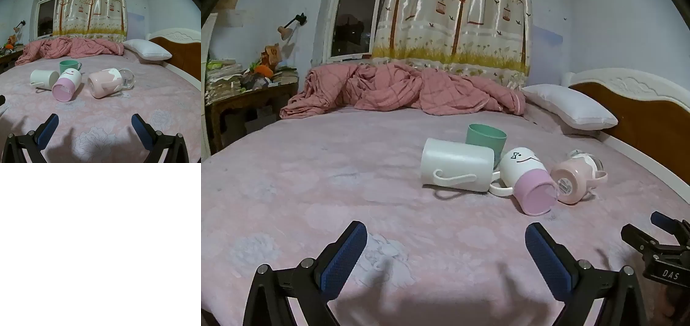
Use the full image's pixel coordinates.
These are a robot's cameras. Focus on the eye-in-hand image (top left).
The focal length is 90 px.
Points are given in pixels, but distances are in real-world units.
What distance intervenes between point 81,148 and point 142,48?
894 mm

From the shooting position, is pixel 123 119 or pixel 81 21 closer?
pixel 123 119

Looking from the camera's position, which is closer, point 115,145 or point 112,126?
point 115,145

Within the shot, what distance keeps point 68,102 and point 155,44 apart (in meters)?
1.00

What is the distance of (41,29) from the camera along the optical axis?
1257 mm

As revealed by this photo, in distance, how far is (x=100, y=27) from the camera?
3.770ft

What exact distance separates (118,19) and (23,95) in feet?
4.64

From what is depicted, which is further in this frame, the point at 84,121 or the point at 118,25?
the point at 118,25

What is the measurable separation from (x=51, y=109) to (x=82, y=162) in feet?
0.53

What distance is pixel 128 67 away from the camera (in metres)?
0.64

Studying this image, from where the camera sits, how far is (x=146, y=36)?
123.1 centimetres

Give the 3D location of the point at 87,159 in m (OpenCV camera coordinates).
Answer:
(-0.018, 0.120, 0.094)

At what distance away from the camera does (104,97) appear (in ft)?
0.88

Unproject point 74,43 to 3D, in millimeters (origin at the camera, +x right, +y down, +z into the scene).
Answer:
(-334, -505, 1047)

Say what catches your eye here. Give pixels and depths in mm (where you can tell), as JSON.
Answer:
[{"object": "white mug", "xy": [43, 78], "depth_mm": 268}, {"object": "clear lid", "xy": [128, 80]}, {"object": "green mug", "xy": [69, 66], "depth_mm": 362}, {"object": "pink cup", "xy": [105, 82], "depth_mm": 249}]

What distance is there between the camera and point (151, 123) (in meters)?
0.17

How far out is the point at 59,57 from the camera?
96.6 cm

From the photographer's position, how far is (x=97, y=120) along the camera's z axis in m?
0.18
